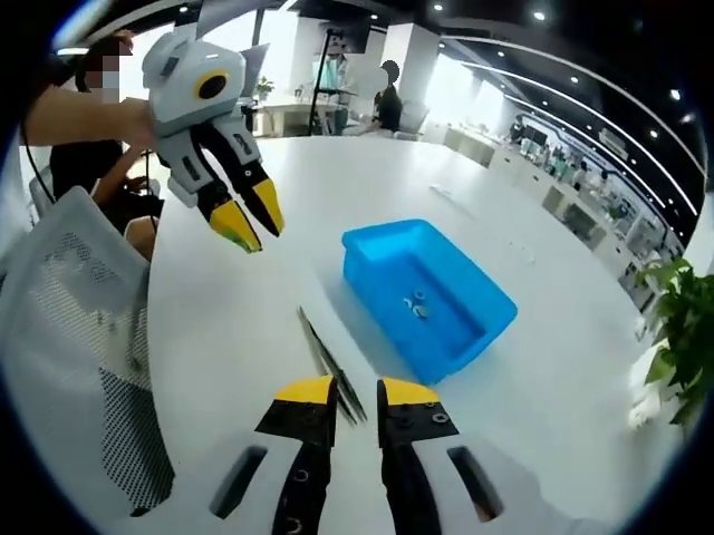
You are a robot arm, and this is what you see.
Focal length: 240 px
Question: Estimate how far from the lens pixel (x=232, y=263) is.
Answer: Approximately 9.9 in.

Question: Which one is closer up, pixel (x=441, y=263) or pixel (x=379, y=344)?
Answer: That's pixel (x=379, y=344).

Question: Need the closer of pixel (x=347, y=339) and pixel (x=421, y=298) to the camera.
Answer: Pixel (x=347, y=339).

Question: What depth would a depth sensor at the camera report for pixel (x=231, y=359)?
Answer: Close to 6.9 in.

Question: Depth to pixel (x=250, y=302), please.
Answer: Looks like 8.7 in.

